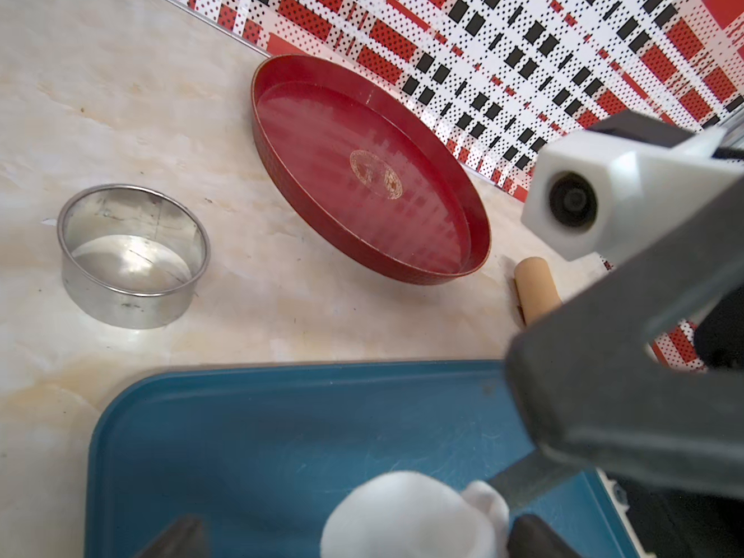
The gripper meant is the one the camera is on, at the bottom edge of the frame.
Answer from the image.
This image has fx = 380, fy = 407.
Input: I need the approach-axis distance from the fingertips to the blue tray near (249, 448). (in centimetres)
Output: approx. 8.9 cm
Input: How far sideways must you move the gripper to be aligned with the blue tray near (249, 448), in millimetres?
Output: left: 56 mm
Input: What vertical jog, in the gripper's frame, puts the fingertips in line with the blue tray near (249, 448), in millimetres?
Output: down: 58 mm
